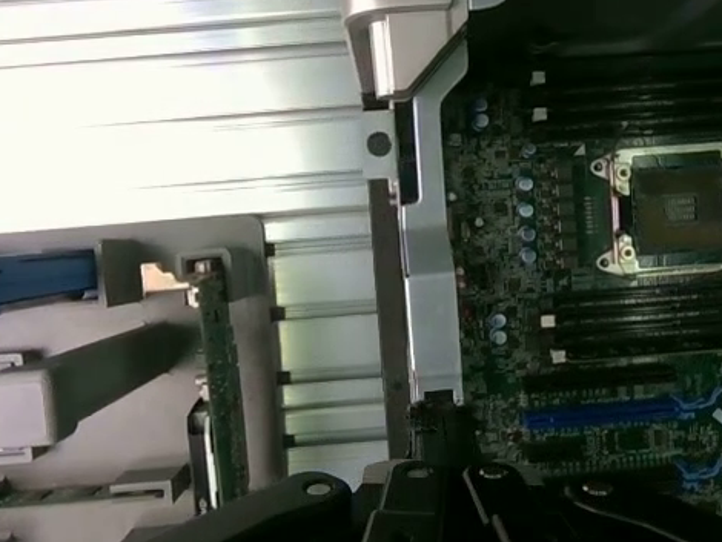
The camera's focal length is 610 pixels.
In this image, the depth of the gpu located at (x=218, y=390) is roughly 31 centimeters.
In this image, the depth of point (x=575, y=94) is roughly 34 centimeters.
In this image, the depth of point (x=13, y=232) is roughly 38 centimeters.
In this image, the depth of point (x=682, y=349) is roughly 34 centimeters.
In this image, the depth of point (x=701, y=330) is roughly 34 centimeters.
